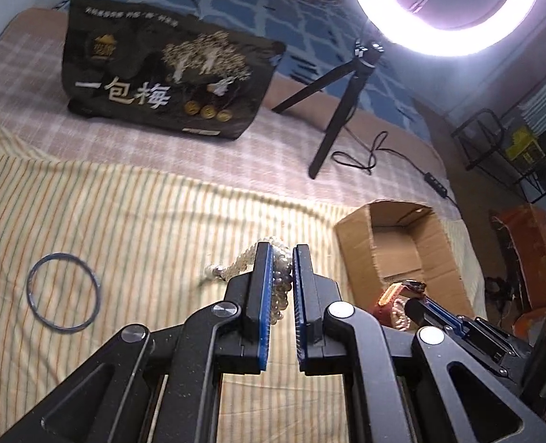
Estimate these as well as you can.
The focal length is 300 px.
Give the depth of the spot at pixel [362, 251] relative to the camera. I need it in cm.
32.5
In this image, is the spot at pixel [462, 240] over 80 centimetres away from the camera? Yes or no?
no
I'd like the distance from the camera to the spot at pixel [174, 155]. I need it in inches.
12.7
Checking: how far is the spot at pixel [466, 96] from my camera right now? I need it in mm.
1742
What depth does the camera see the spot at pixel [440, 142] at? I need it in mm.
1647
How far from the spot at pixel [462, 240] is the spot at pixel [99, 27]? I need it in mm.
689
